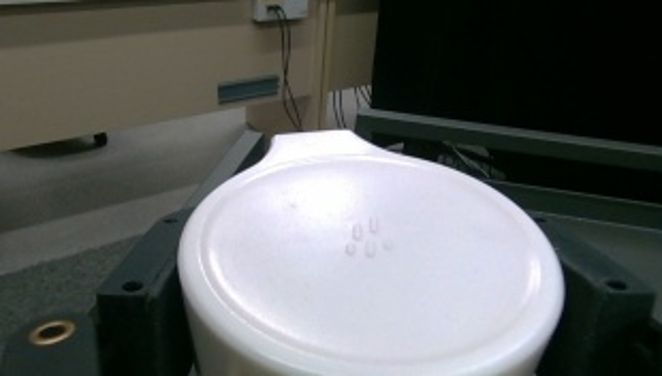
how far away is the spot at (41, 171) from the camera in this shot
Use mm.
1724 mm
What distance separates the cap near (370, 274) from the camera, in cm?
6.7 cm
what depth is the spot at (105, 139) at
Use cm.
196.4 cm
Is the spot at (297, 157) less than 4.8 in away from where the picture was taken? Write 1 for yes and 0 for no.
1
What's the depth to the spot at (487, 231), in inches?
3.0 in
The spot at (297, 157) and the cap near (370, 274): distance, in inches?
1.3 in
